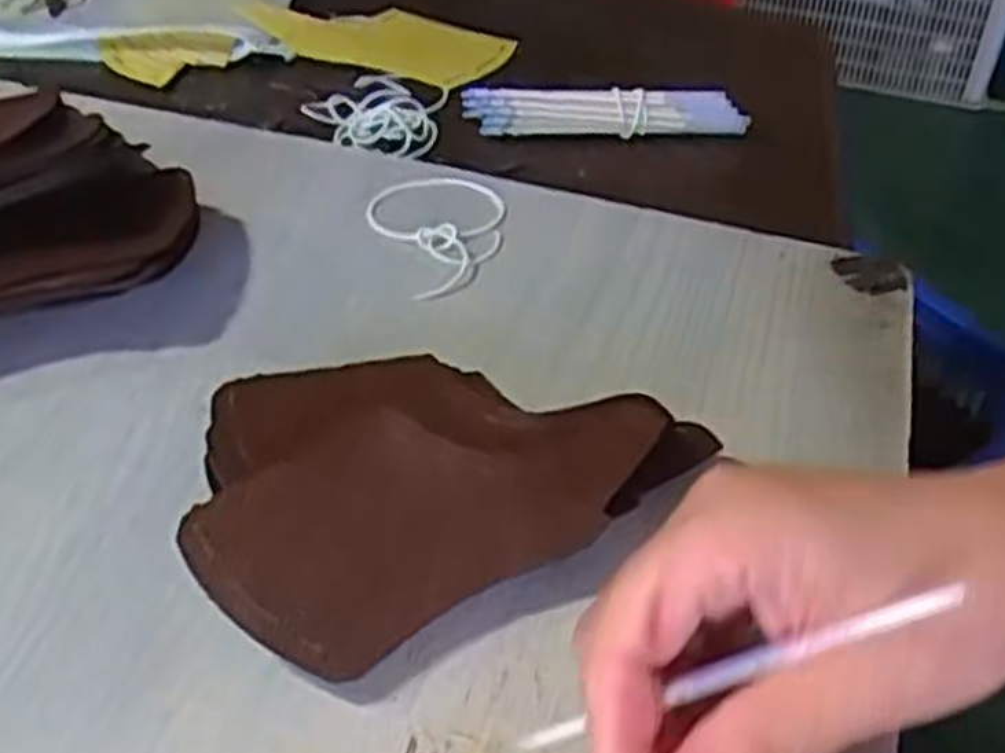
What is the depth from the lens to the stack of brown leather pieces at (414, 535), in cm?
35.0
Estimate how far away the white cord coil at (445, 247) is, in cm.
48.0
